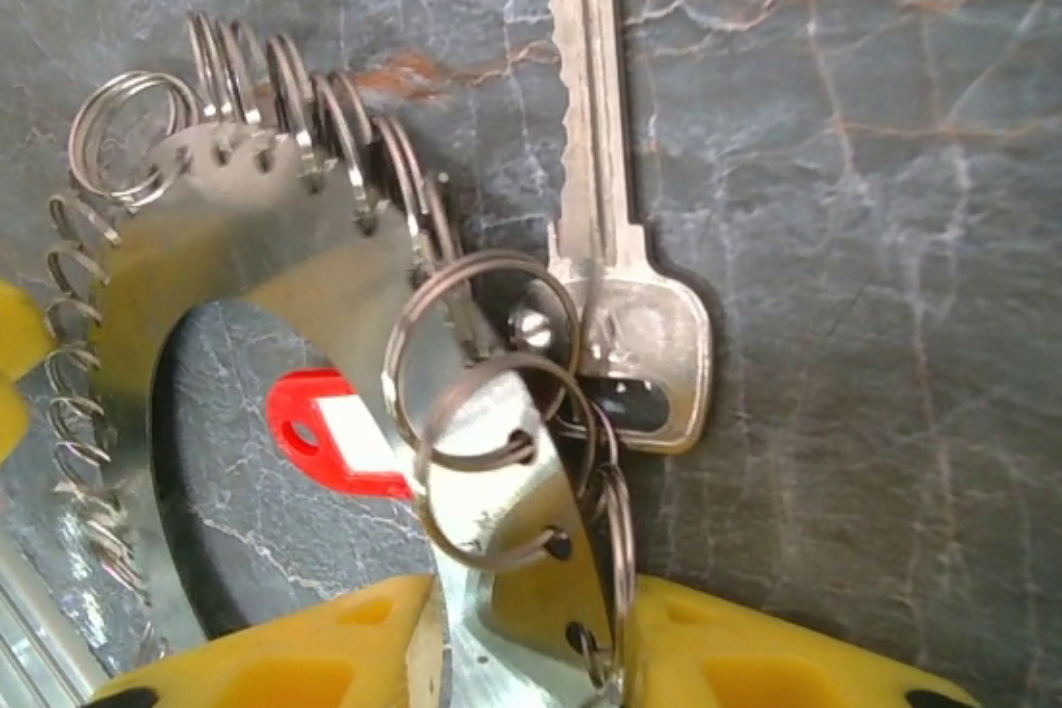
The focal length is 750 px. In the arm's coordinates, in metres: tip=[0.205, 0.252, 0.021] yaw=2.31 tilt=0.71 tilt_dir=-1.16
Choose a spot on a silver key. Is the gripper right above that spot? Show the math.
Silver key: pixel (645, 370)
Spot straight below the gripper: (530, 609)
Offset right in the image ≈ 0.011 m
Offset up in the image ≈ 0.032 m
Image right, in the arm's axes = (cos(yaw), sin(yaw)) = (cos(2.31), sin(2.31)) = (-0.674, 0.739)
Image up, in the arm's axes = (-sin(yaw), cos(yaw)) = (-0.739, -0.674)
Move = offset right * image right + offset up * image up = 0.011 * (-0.674, 0.739) + 0.032 * (-0.739, -0.674) = (-0.031, -0.013) m
Goal = tip + move = (0.205, 0.252) + (-0.031, -0.013) = (0.174, 0.239) m
Distance to move = sqrt((-0.031)^2 + (-0.013)^2) = 0.034 m
Lined up (within 0.02 m)? 0.034 >= 0.02, so no
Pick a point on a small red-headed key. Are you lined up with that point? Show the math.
Small red-headed key: pixel (324, 429)
Spot straight below the gripper: (530, 609)
Offset right in the image ≈ -0.039 m
Offset up in the image ≈ 0.014 m
Image right, in the arm's axes = (cos(yaw), sin(yaw)) = (cos(2.31), sin(2.31)) = (-0.674, 0.739)
Image up, in the arm's axes = (-sin(yaw), cos(yaw)) = (-0.739, -0.674)
Move = offset right * image right + offset up * image up = -0.039 * (-0.674, 0.739) + 0.014 * (-0.739, -0.674) = (0.016, -0.038) m
Goal = tip + move = (0.205, 0.252) + (0.016, -0.038) = (0.221, 0.214) m
Distance to move = sqrt(0.016^2 + (-0.038)^2) = 0.041 m
Lined up (within 0.02 m)? 0.041 >= 0.02, so no
